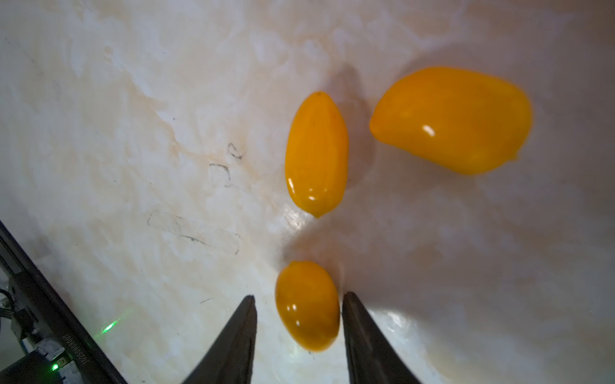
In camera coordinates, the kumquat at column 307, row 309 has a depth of 8.4 centimeters.
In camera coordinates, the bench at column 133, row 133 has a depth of 12.7 centimeters.
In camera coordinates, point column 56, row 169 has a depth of 16.5 centimeters.
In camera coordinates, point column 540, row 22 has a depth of 6.1 centimeters.
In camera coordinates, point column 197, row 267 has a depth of 13.1 centimeters.
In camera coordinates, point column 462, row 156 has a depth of 5.9 centimeters.
